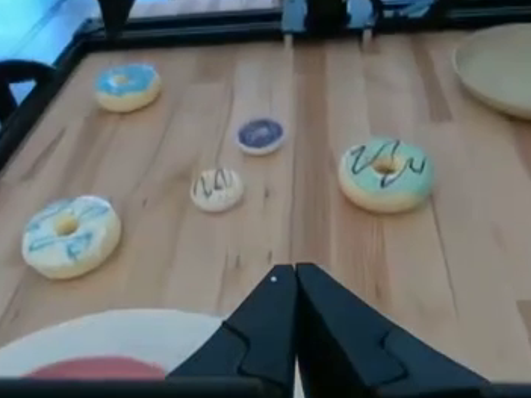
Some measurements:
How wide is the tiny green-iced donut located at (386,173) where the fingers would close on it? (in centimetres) Something like 8.1 centimetres.
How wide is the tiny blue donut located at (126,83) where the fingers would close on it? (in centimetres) Something like 8.0 centimetres.
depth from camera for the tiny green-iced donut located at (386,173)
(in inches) It's roughly 17.0 inches from the lens.
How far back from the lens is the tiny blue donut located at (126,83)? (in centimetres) 61.1 centimetres.
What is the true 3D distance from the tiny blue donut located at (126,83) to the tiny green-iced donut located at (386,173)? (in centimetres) Approximately 35.1 centimetres.
